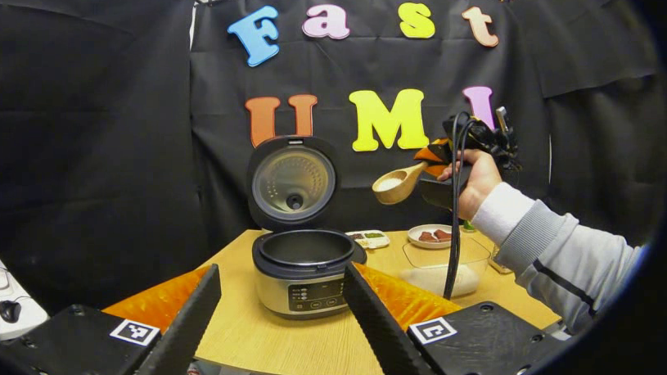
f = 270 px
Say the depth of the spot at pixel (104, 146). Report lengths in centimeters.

62.5 centimeters

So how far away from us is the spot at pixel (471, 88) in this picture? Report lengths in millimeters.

1069 millimeters

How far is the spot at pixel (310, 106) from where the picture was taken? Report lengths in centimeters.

107.8 centimeters

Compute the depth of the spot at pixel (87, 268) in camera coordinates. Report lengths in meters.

0.555 meters

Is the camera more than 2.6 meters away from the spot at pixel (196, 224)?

No

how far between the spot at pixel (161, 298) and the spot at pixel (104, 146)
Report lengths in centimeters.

89.7 centimeters

